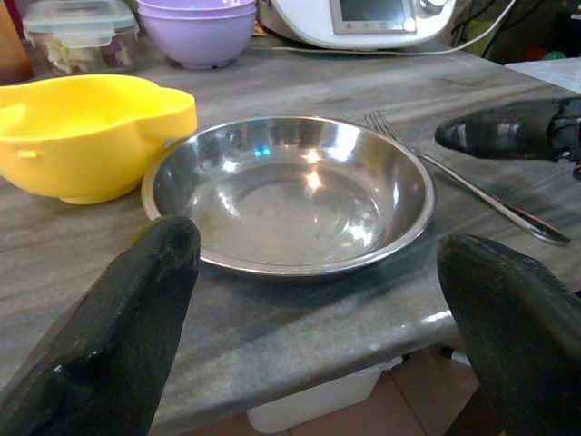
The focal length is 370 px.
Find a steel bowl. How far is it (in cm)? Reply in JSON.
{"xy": [290, 194], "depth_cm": 24.0}
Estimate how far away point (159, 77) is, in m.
0.428
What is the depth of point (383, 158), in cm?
24.2
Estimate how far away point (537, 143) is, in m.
0.199
